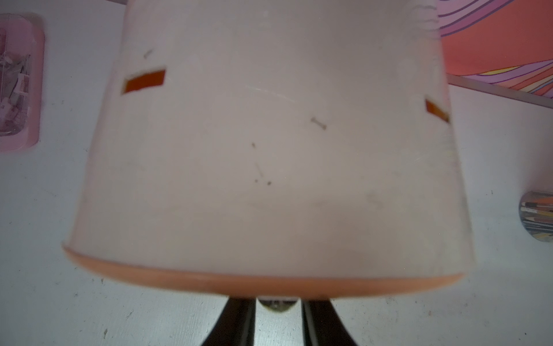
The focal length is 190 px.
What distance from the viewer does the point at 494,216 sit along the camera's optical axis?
337 mm

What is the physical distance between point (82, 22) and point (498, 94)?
77.6 centimetres

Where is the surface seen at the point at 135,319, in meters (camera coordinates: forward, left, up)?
(0.264, 0.195, -0.192)

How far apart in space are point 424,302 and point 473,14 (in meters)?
0.411

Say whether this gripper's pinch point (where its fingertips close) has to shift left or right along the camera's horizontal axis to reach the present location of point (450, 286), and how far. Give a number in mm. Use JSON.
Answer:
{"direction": "right", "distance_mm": 277}

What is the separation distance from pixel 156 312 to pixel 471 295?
0.482 m

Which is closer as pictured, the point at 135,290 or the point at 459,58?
the point at 135,290

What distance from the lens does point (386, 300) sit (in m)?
0.298

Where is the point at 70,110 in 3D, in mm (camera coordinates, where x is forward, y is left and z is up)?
(299, 322, 84)

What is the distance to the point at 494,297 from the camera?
31.4 centimetres

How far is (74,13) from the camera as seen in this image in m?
0.325

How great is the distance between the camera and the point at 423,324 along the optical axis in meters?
0.297

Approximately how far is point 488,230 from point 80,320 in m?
0.635

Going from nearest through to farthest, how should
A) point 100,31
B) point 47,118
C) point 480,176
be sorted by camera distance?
point 47,118 < point 100,31 < point 480,176

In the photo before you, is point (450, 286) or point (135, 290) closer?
point (135, 290)

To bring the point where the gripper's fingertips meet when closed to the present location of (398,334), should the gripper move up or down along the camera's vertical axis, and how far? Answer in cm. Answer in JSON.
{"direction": "down", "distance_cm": 18.3}

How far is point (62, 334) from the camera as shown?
25.4 cm

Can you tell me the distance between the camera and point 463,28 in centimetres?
30.2

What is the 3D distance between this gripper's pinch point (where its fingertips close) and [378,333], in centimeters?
30.3

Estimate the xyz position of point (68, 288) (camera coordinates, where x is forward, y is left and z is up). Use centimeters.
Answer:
(26.3, 28.4, -15.1)

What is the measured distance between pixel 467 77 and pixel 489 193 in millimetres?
215

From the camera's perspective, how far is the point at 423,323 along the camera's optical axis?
0.975ft

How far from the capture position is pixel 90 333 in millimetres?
257

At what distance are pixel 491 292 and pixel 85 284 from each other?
616 mm

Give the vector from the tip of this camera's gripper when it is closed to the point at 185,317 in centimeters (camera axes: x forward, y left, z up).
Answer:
(17.4, 12.9, -14.3)

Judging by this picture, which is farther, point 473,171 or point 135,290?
point 473,171

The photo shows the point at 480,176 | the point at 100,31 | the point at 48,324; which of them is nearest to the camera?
the point at 48,324
